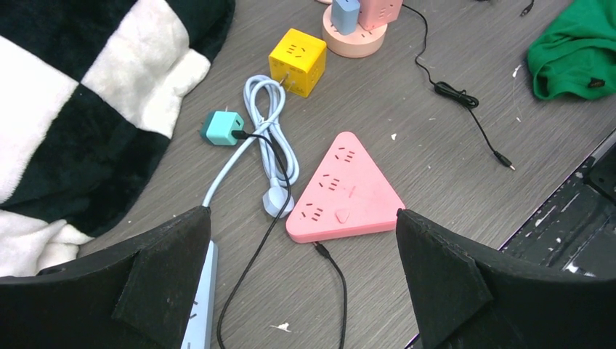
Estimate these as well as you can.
1. Toward which side of the frame must the pink triangular power strip at 349,203 be moved to get to the light blue power strip at 197,336? Say left or right.
Left.
2. Determine whether the gripper lies to the right or left of the yellow cube socket at 298,54 in image coordinates.
Right.
3. Based on the image, should the gripper go left or right to retreat from the teal adapter at 223,123?
Right.
4. On the screen, to get to the light blue power strip at 197,336, which vertical direction does the yellow cube socket at 298,54 need to take?
Down.
5. If someone slid the teal adapter at 223,123 over to the yellow cube socket at 298,54, would it travel up or down in the frame?
Up.
